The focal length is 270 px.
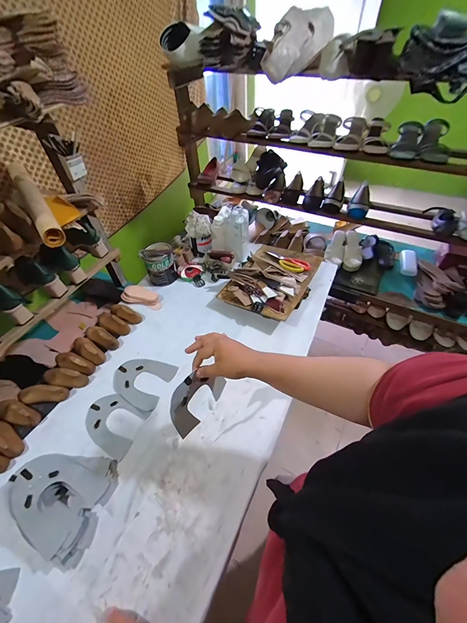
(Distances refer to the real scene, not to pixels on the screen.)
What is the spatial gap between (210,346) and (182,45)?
1.12 meters

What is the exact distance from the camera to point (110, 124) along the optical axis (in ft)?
4.15

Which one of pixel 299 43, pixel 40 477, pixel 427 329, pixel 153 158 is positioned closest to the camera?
pixel 40 477

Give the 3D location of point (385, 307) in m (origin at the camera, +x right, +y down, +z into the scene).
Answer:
(0.701, -0.020, 1.258)

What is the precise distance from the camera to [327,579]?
0.723 feet

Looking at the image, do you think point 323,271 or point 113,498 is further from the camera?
point 323,271

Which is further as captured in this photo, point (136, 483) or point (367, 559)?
point (136, 483)

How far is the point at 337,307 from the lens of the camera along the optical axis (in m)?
1.46

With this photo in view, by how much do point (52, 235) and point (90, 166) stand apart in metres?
0.75

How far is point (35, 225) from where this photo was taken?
2.316 feet

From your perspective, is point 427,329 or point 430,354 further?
point 427,329

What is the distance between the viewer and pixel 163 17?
135.9 centimetres

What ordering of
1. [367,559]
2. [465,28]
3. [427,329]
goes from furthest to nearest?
[427,329] → [465,28] → [367,559]

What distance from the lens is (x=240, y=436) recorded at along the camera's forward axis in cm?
68.3

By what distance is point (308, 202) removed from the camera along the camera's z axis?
1.18m

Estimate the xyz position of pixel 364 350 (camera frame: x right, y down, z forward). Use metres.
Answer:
(0.797, 0.237, 1.664)

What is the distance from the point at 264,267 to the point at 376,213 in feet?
1.98

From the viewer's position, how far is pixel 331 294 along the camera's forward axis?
128.4 centimetres

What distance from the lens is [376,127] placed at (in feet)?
3.31

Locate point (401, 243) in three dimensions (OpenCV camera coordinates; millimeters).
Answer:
(843, -342, 1364)

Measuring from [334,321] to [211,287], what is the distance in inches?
36.20

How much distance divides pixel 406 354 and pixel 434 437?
1529mm

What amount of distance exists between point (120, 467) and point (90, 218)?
0.82m
